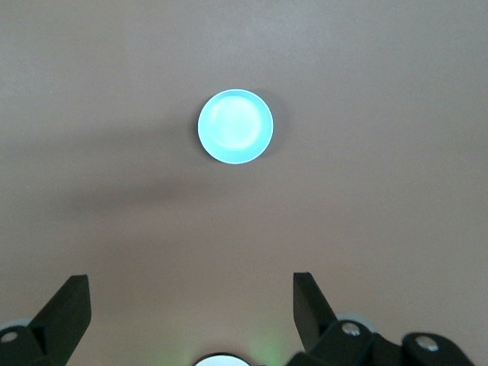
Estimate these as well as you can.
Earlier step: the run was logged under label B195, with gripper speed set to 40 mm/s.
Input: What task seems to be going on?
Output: Reaching for a round object
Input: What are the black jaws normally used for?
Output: They are used to grasp and hold things.
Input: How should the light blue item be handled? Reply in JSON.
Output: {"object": "light blue round item", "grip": "gentle, on opposite edges", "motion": "slow and level"}
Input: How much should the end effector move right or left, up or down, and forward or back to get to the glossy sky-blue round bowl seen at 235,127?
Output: Head 5.1 centimeters to the right, 5.4 centimeters up and 43.6 centimeters forward.
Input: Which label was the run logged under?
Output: B195
